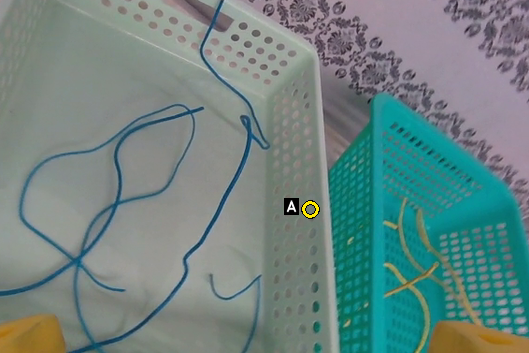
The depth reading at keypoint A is 310 millimeters.
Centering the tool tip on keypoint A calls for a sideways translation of 54 millimeters right.
